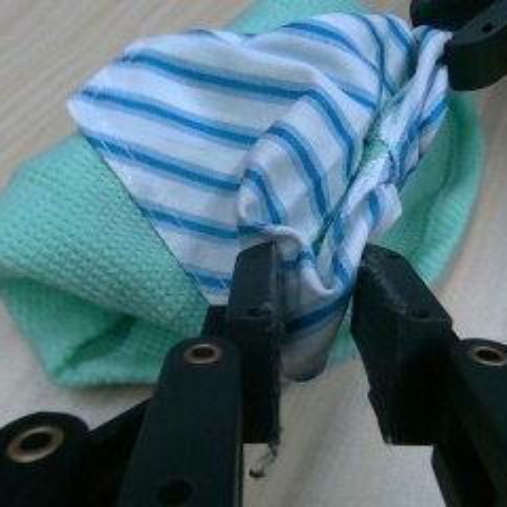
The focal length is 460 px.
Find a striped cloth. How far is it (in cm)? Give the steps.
Pixel: (231, 121)
Opposite edges: (101, 72), (396, 219)
Size in the image = sqrt((396 - 101)^2 + (219 - 72)^2) = 330 px
Real size: about 7.5 cm
Depth = focal length * real size / size in the image = 460 * 7.5 / 330 = 10.5 cm
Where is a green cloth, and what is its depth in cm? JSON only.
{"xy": [104, 301], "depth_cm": 11.4}
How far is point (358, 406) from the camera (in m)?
0.14
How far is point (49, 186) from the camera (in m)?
0.10
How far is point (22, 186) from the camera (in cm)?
10.0
